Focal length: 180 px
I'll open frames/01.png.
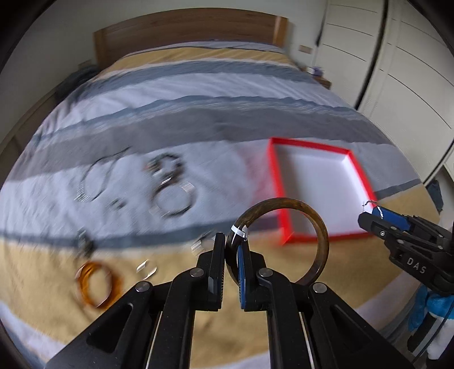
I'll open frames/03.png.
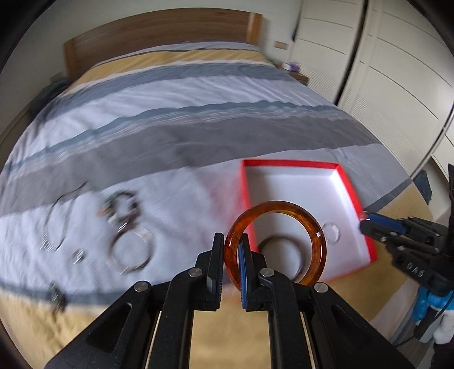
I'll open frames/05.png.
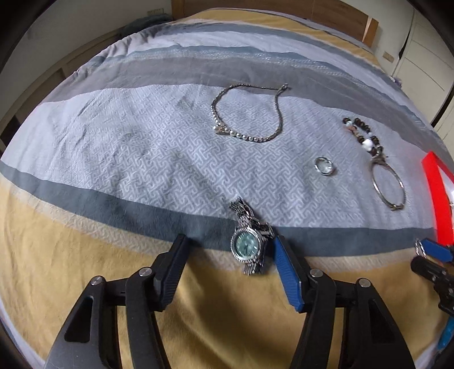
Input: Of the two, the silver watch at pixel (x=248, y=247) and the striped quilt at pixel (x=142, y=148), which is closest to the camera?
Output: Pretty sure it's the silver watch.
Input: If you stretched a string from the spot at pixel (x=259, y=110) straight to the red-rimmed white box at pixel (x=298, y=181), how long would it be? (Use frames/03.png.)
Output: Best guess: 27.8 centimeters.
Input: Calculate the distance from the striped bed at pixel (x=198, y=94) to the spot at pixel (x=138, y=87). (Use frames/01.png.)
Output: Roughly 32.8 centimeters in a straight line.
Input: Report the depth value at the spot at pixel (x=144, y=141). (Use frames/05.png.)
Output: 14.5 centimeters or so.
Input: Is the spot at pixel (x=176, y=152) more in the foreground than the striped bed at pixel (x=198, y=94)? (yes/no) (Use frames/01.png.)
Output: yes
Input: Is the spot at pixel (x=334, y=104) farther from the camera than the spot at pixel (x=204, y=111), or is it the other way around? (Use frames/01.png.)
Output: The spot at pixel (x=334, y=104).
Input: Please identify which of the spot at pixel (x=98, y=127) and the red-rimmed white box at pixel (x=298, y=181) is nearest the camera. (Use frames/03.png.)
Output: The red-rimmed white box at pixel (x=298, y=181) is nearer.
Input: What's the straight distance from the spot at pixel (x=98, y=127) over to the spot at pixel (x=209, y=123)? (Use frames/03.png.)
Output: 33.5 centimeters
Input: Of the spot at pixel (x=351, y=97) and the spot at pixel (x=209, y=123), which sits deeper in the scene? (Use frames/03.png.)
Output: Probably the spot at pixel (x=351, y=97).
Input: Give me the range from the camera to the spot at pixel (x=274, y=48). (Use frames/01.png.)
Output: Looks like 109.9 centimeters.
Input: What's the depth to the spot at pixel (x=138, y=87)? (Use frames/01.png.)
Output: 58.1 centimeters.
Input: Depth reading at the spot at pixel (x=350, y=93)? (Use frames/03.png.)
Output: That's 103.2 centimeters.
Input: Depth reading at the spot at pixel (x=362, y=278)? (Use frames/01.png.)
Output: 19.9 centimeters or so.
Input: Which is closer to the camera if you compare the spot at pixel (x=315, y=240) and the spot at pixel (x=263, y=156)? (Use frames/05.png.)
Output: That would be the spot at pixel (x=315, y=240).
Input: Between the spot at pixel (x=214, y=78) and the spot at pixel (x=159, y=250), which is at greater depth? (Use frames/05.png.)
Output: That would be the spot at pixel (x=214, y=78).
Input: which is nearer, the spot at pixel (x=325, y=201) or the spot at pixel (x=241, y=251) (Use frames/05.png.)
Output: Looks like the spot at pixel (x=241, y=251).
